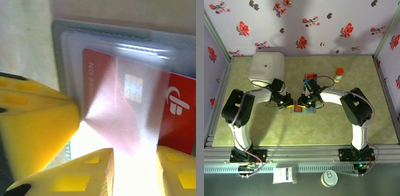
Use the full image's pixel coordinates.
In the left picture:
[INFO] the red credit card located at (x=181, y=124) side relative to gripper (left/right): Right.
